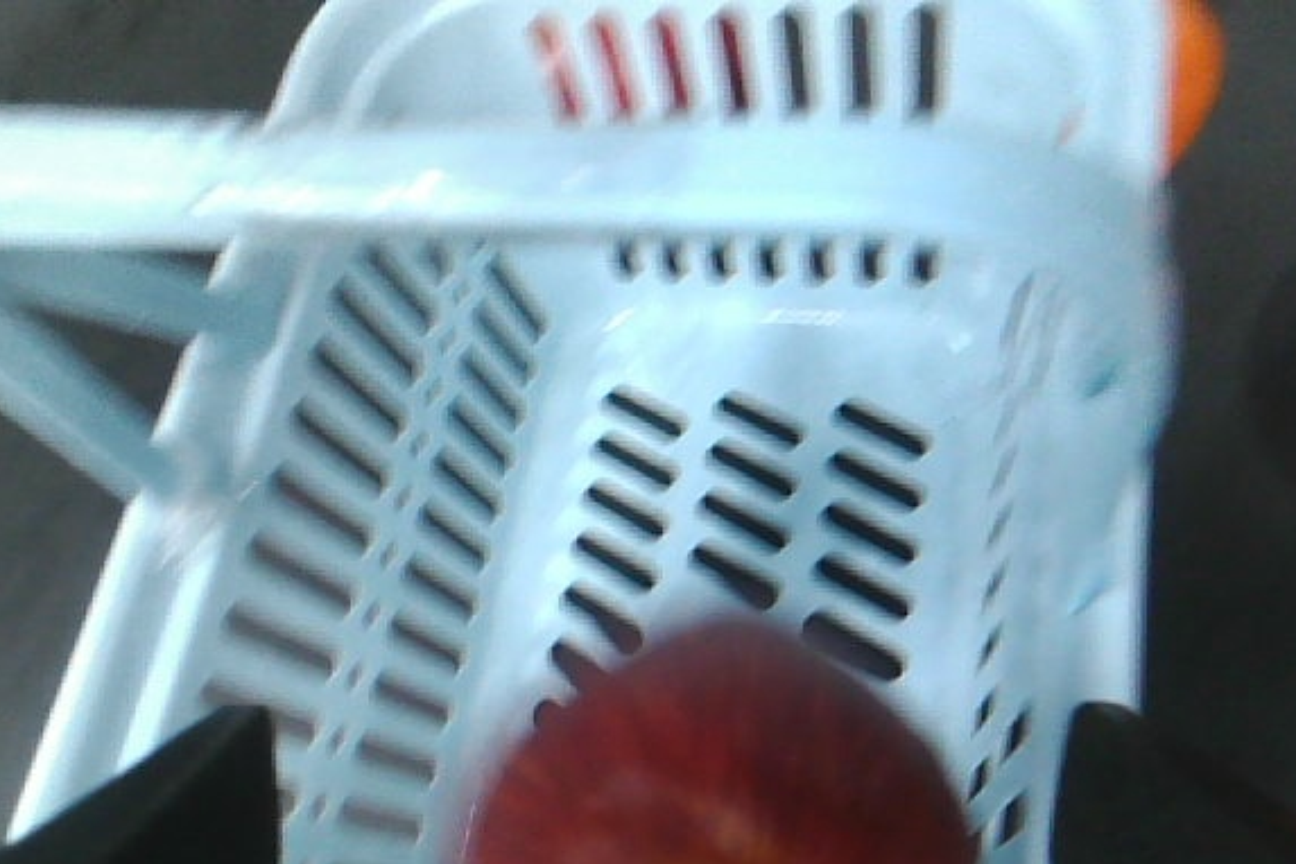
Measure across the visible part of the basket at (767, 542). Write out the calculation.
Actual size: about 20.0 cm
Edge pixels: (116, 542), (1143, 542)
Size in pixels = 1143 - 116 = 1027 px
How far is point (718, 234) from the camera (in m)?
0.15
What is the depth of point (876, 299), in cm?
38.2
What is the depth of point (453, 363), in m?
0.32
